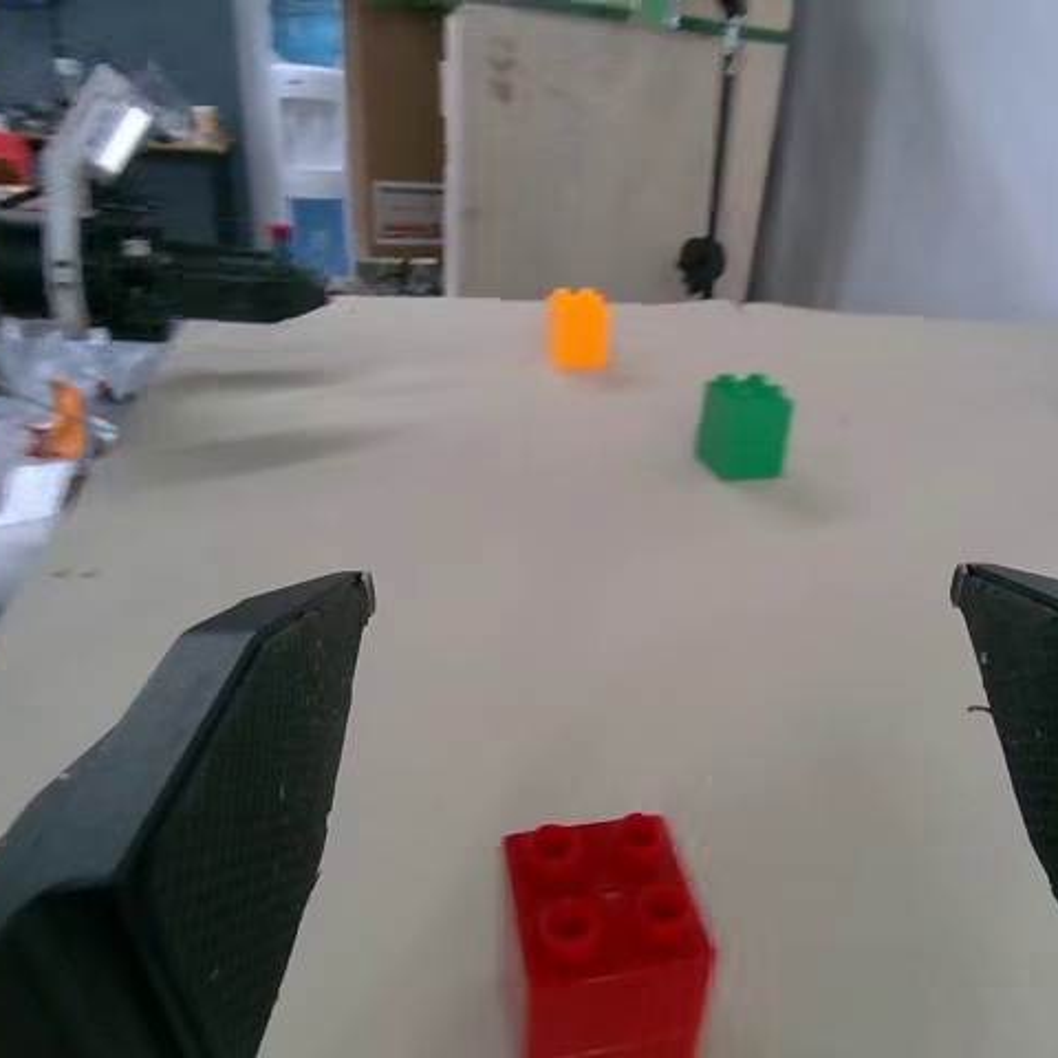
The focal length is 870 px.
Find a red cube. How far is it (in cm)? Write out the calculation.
Pixel: (609, 937)
Edge pixels: (521, 949), (706, 931)
Apparent span = √((706 − 521)² + (949 − 931)²) = 186 px
Actual span ≈ 3.0 cm
Distance from the camera = focal length × actual span ÷ apparent span = 870 × 3.0 ÷ 186 = 14.0 cm
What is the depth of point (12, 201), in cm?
37.6
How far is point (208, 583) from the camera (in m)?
0.290
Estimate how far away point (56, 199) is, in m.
0.360
